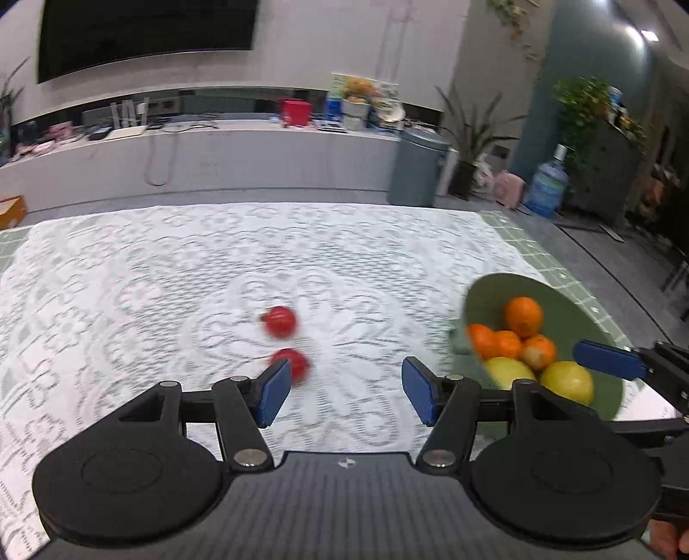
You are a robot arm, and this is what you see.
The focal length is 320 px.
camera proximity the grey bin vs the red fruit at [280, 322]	the red fruit
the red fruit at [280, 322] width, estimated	0.030 m
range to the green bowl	0.308 m
